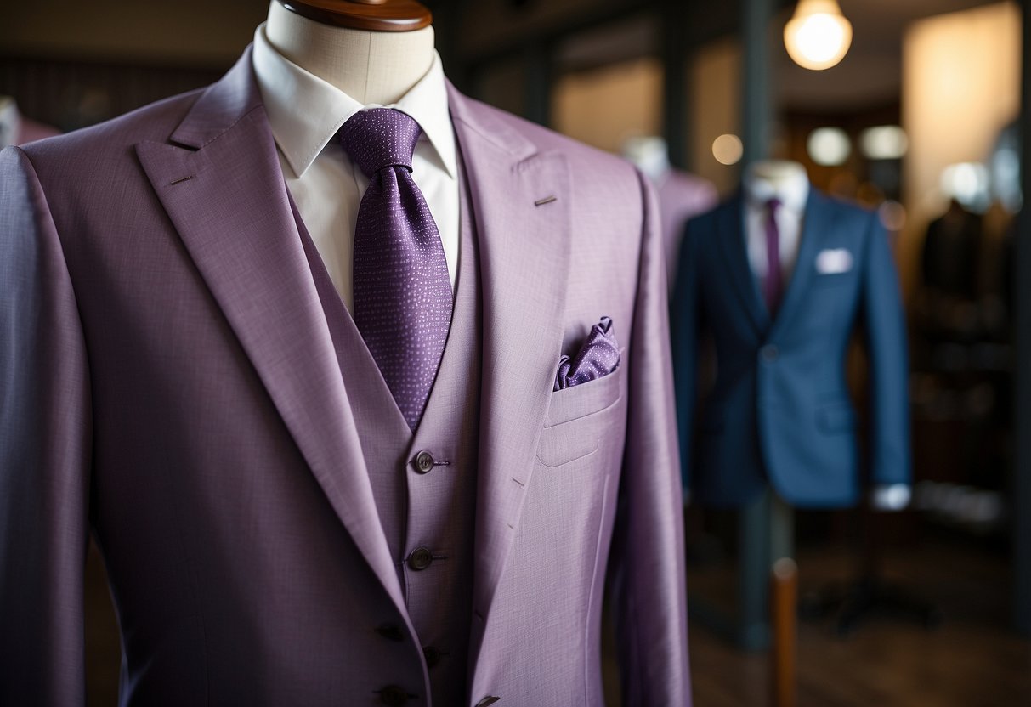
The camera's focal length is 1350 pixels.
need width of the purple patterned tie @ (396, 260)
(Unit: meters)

0.069

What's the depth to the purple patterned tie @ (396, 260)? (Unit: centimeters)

105.6

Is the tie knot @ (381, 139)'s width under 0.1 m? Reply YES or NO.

YES

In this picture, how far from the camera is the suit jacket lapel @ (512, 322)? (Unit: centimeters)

108.2

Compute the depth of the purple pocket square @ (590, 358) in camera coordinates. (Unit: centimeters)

109.9

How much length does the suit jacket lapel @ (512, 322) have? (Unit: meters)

0.431

